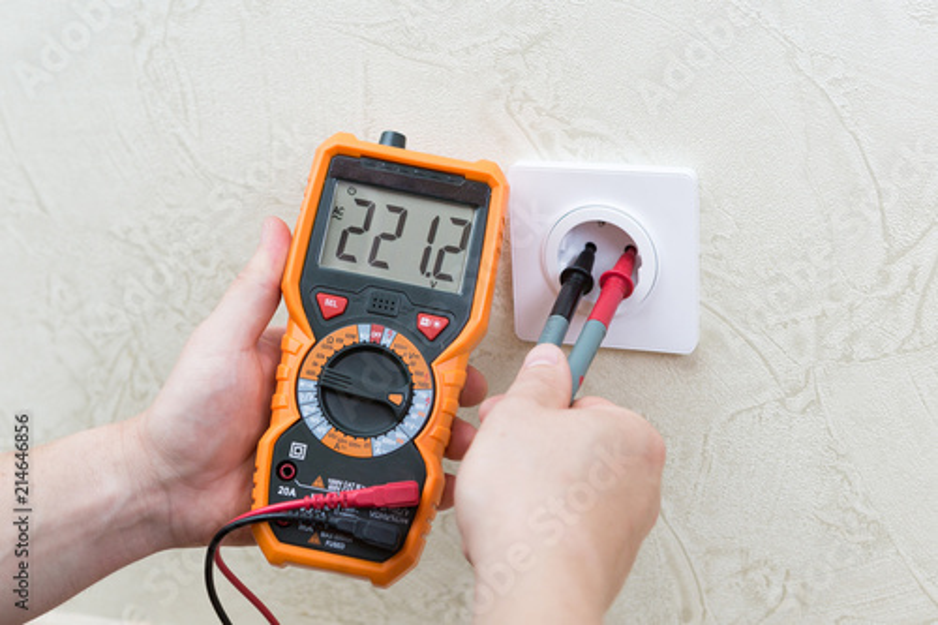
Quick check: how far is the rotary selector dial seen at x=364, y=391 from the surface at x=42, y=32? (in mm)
225 millimeters
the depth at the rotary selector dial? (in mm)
448 millimeters
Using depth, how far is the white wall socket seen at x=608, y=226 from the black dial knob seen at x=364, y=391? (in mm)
129 millimeters
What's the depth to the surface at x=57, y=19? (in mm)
482 millimeters
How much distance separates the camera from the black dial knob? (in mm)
448 millimeters
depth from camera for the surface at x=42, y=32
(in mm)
486 millimeters
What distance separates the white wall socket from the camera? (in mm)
468 millimeters
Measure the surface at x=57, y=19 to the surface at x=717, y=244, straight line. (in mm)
313 millimeters
